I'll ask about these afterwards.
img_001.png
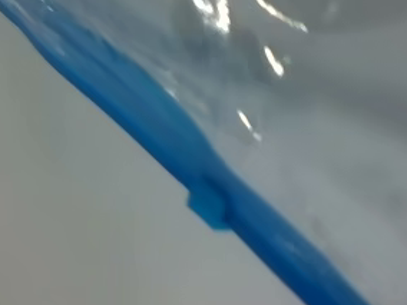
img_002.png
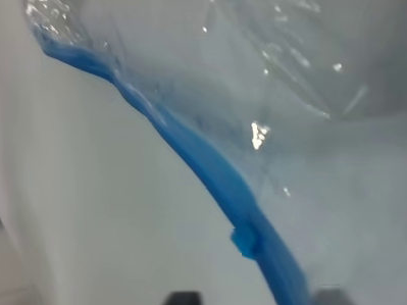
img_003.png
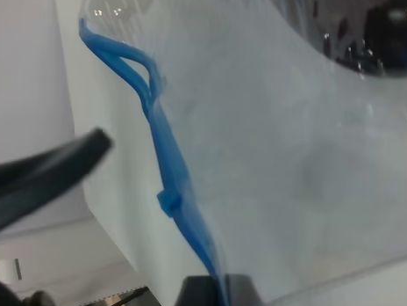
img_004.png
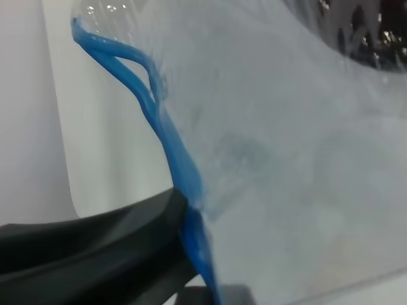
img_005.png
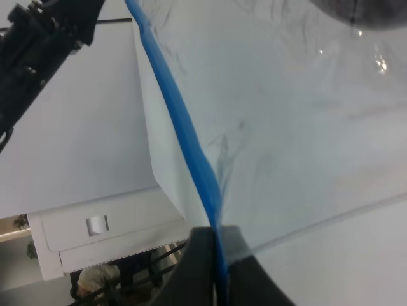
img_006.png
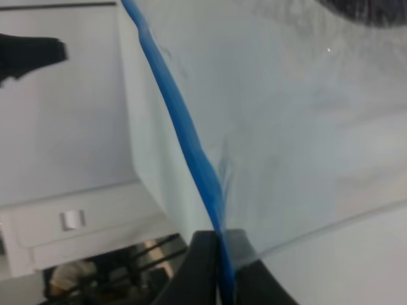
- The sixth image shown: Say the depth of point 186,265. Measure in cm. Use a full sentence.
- Point 186,265 has a depth from the camera of 9.4 cm.
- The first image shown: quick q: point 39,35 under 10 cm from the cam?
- no
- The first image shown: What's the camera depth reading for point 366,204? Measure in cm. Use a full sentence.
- The depth of point 366,204 is 15.9 cm.
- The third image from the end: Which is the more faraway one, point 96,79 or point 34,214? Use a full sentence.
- Of the two, point 96,79 and point 34,214, the farther is point 34,214.
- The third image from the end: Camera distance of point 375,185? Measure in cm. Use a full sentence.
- From the lens, point 375,185 is about 23.9 cm away.
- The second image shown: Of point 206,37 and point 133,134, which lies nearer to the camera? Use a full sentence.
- Between point 206,37 and point 133,134, the lens is nearest to point 206,37.
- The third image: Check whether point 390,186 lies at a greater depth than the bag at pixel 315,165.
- no
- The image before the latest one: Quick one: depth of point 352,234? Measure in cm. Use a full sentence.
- Point 352,234 appears at a camera distance of 27.7 cm.
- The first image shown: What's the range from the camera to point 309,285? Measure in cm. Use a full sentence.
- In camera coordinates, point 309,285 has a depth of 18.1 cm.
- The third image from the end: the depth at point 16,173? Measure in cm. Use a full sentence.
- The camera sees point 16,173 at a depth of 80.4 cm.
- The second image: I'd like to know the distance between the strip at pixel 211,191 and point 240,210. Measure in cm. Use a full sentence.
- As the crow flies, the strip at pixel 211,191 to point 240,210 is 1.9 cm.
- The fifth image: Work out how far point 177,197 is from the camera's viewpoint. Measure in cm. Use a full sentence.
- Point 177,197 lies at roughly 68.0 cm from the camera.
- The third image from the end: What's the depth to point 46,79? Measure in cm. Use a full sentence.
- The depth of point 46,79 is 77.0 cm.
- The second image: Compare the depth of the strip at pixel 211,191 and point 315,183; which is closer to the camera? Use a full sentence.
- Between the strip at pixel 211,191 and point 315,183, the one more in the foreground is point 315,183.
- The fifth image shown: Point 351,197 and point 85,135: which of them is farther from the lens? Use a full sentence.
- Of the two, point 351,197 and point 85,135, the farther is point 85,135.
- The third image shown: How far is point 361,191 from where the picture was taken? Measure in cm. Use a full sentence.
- Looking through the camera, point 361,191 is about 25.8 cm away.
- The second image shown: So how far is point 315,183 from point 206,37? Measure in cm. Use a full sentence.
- distance from point 315,183 to point 206,37 is roughly 6.8 cm
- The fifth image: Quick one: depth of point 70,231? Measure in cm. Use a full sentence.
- The range from the camera to point 70,231 is 127.1 cm.
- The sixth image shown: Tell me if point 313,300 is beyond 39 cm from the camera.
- no
